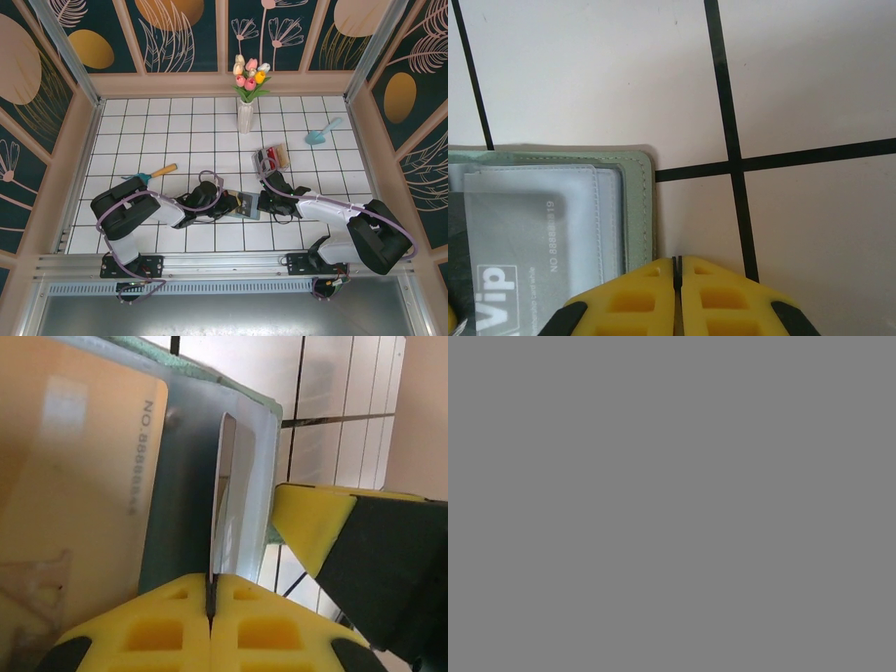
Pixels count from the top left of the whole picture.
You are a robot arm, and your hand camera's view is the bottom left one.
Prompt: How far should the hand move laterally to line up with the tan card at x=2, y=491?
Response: left: 0.033 m

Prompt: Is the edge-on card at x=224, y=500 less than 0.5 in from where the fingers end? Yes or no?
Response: no

